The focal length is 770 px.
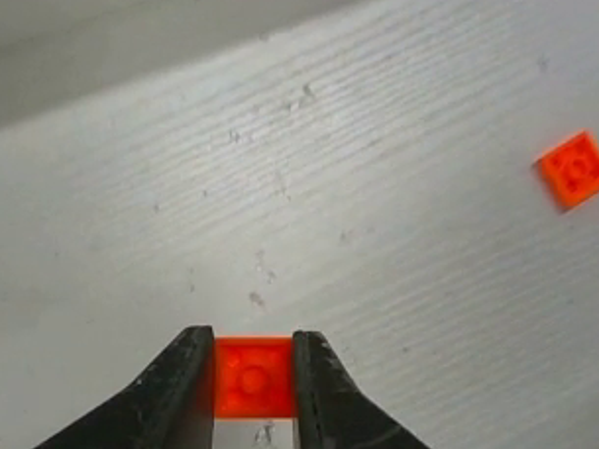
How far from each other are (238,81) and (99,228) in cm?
5.4

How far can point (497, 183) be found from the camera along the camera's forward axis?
212 mm

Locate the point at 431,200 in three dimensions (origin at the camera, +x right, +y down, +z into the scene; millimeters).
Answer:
(35, -6, 209)

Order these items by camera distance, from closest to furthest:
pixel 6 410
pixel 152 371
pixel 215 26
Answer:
1. pixel 152 371
2. pixel 6 410
3. pixel 215 26

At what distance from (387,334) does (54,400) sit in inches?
3.42

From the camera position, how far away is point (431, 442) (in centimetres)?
19.9

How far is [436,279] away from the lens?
206 millimetres

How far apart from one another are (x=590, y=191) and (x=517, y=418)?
0.065 meters

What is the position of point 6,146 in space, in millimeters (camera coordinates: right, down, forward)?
(-75, -20, 197)

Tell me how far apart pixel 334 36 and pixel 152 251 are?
0.252 ft

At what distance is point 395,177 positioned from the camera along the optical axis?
0.208 meters

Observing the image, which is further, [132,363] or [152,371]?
[132,363]

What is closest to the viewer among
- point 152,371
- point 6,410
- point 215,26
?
point 152,371

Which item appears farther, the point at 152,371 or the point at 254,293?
the point at 254,293

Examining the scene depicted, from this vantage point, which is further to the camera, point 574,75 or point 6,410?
point 574,75

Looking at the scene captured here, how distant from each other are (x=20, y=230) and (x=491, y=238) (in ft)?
0.407

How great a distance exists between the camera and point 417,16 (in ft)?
0.710

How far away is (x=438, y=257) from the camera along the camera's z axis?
0.678 ft

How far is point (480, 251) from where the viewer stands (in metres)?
0.208

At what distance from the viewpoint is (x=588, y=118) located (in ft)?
0.716

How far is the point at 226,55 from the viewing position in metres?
0.208

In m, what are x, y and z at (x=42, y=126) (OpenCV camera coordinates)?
(-0.066, -0.025, 0.199)

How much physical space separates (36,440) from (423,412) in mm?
99
